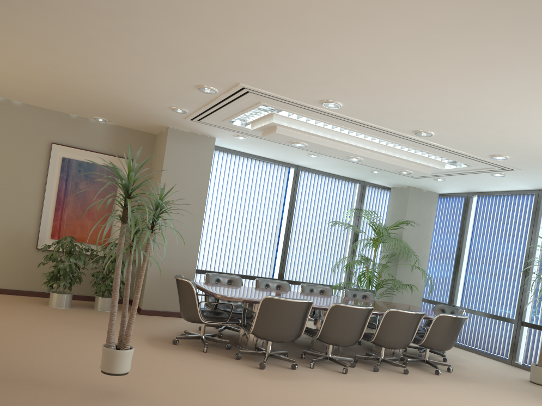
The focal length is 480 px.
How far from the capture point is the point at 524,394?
5.99m

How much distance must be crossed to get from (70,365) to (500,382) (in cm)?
557

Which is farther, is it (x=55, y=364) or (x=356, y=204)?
(x=356, y=204)

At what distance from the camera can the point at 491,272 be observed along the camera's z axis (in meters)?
8.89

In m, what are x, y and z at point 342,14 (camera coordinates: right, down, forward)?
(0.49, -1.27, 3.41)

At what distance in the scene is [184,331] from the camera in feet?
20.6

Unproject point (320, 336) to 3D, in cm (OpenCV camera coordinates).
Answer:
(61, 163, 573)

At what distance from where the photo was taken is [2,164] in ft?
25.0

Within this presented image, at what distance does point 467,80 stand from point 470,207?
5926 millimetres

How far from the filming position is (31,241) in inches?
305

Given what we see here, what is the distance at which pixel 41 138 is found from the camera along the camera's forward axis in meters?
7.87

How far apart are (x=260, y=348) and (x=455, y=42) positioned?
13.2ft

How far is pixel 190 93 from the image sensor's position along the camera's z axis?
582 cm

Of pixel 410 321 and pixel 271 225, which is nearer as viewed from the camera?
pixel 410 321

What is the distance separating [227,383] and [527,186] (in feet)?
20.6

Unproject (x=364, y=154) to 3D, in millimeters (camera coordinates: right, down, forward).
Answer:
(1325, -681, 6888)

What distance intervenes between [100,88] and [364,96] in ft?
11.0

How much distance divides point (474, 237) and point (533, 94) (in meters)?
5.65

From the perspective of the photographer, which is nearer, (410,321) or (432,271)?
(410,321)

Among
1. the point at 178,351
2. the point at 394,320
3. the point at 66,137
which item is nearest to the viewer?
the point at 178,351

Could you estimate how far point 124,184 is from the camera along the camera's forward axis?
3.79m

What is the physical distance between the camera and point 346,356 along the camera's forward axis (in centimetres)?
672

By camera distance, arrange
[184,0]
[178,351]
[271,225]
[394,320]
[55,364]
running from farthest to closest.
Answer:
[271,225] → [394,320] → [178,351] → [55,364] → [184,0]
